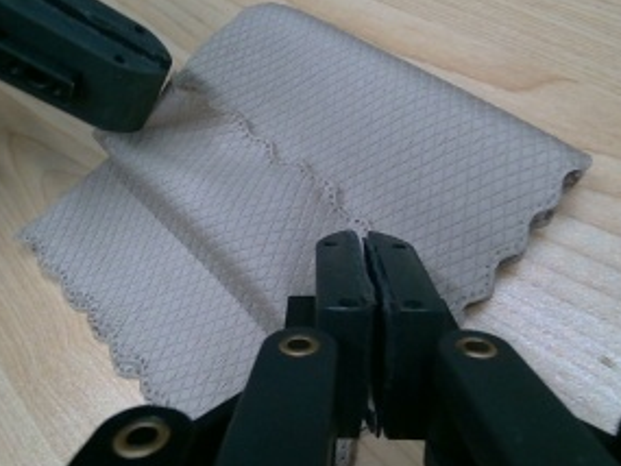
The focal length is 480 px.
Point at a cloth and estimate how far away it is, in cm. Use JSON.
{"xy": [303, 142], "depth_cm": 13.9}
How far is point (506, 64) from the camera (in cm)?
15.1
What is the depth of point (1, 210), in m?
0.17
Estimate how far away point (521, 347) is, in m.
0.11
